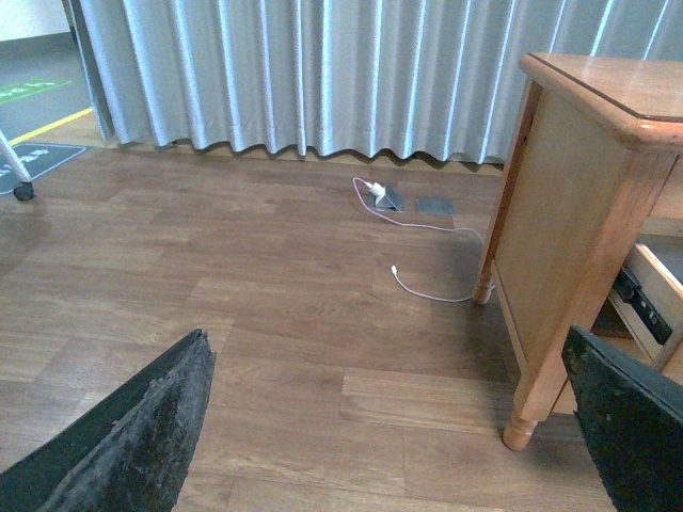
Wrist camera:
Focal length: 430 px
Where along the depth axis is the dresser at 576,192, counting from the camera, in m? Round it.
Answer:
Approx. 0.50 meters
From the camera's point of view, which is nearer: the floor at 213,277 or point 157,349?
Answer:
Point 157,349
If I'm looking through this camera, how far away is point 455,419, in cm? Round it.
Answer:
Approx. 72 centimeters
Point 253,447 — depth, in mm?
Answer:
Approx. 668 millimeters
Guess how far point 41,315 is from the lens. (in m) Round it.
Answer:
Approx. 0.91 meters
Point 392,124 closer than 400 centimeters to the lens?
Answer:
Yes
